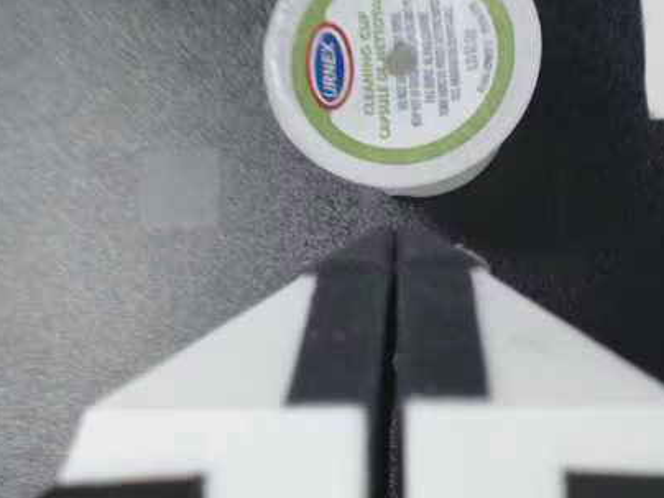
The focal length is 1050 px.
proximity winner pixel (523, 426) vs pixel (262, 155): Pixel (523, 426).
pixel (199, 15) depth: 0.239 m.
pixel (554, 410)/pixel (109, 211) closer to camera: Pixel (554, 410).
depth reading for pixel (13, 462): 0.225 m.
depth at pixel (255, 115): 0.231 m.
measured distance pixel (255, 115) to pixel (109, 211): 0.038 m.
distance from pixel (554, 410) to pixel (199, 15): 0.185 m.
